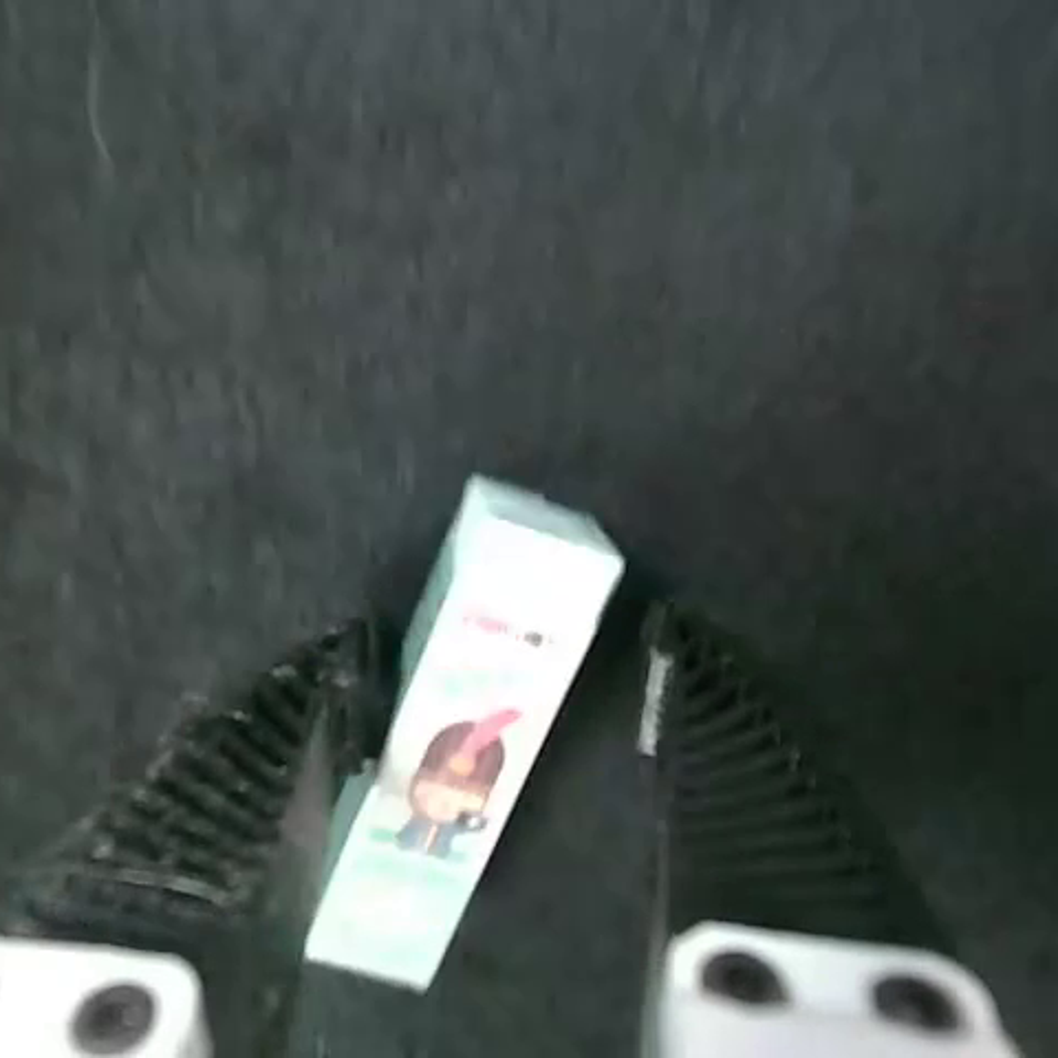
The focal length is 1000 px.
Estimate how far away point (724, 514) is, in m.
0.11
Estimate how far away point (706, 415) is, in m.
0.11
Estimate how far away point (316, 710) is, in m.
0.11
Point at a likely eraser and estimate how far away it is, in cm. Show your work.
Location: (530, 571)
Endpoints: (396, 716), (527, 770)
Size in the image = √((527 - 396)² + (770 - 716)²) = 142 px
Actual size ≈ 1.6 cm
Depth = focal length × actual size / size in the image = 1000 × 1.6 / 142 = 11.3 cm
